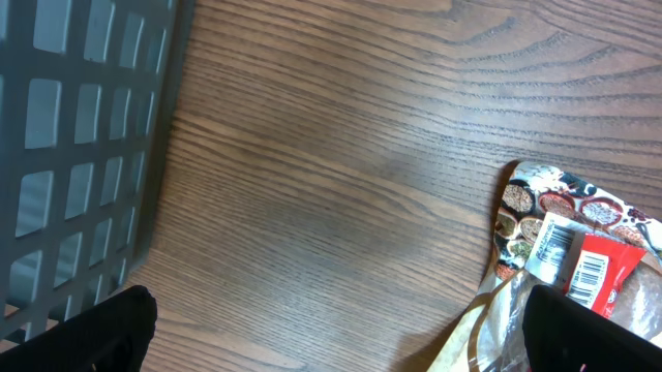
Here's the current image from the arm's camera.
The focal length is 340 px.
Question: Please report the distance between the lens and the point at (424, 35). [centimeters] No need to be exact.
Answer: That's 22 centimeters.

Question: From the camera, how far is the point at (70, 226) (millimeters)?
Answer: About 162 millimeters.

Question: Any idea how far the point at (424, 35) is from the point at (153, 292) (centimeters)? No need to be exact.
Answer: ~28 centimeters

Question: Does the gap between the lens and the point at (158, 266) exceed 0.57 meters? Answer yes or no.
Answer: no

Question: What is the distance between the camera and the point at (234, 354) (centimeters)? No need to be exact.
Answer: That's 28 centimeters.

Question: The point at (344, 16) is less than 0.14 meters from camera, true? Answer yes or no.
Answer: no

